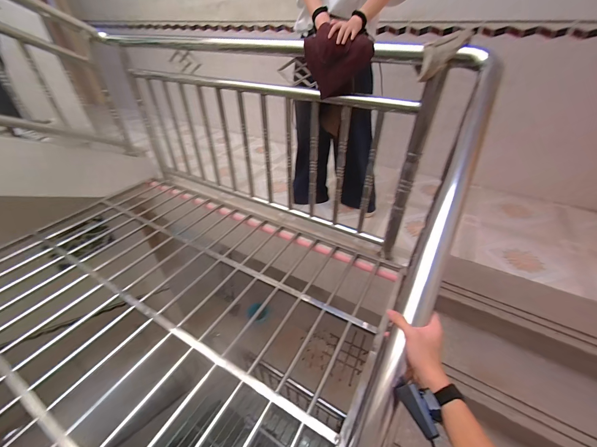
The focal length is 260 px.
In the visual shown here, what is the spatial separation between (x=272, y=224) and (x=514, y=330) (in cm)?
121.1

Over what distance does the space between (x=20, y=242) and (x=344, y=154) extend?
1704 mm

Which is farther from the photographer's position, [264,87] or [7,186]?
[7,186]

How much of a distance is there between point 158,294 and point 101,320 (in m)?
0.215

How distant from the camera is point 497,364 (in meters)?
1.229

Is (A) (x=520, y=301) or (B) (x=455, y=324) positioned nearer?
(A) (x=520, y=301)

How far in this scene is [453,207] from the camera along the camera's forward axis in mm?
585

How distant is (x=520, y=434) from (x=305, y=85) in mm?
1511

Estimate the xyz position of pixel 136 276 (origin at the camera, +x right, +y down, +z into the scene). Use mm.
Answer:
(-784, 256, 1267)

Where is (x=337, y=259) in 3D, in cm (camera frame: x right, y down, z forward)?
(20.0, 18.9, 135.9)

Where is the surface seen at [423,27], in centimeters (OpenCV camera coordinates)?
(75.1, -117.7, 157.4)

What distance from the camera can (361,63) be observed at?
0.895m

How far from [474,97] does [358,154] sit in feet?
2.436

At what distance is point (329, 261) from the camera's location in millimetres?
1379

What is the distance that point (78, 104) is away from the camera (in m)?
1.520

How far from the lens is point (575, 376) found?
3.432 feet

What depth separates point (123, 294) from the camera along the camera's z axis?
1.117 m

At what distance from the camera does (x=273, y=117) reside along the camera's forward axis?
204.3 cm

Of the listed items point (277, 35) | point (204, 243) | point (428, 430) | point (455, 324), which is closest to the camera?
point (428, 430)

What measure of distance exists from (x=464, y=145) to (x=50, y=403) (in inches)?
56.03

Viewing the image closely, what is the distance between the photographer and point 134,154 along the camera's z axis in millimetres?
1868

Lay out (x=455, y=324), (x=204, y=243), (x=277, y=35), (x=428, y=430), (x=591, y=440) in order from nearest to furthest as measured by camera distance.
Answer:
(x=428, y=430), (x=591, y=440), (x=455, y=324), (x=204, y=243), (x=277, y=35)

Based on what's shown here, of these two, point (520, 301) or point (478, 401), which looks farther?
point (520, 301)
